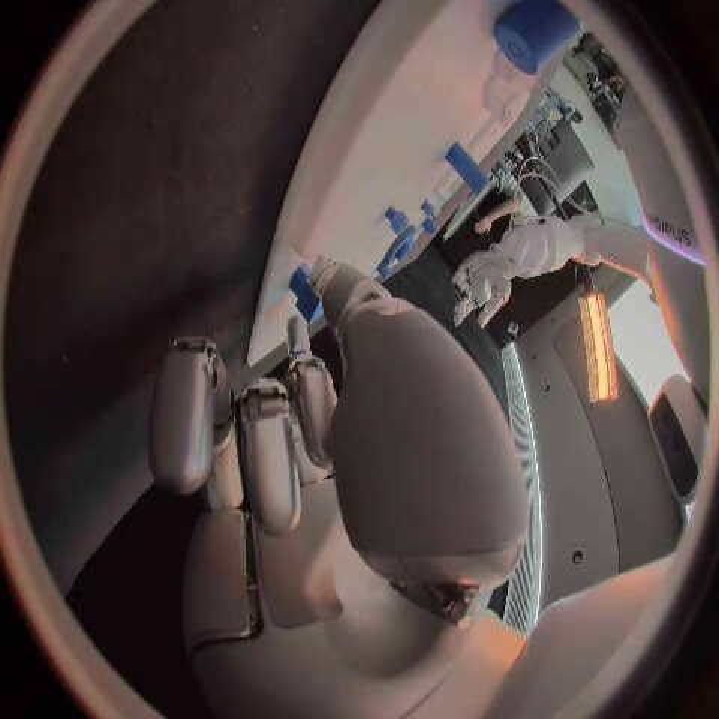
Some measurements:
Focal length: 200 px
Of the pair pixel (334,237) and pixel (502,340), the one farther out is pixel (502,340).
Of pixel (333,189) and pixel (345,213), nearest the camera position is pixel (333,189).
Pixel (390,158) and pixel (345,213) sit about 3 cm from each other.
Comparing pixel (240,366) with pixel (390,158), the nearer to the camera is pixel (390,158).
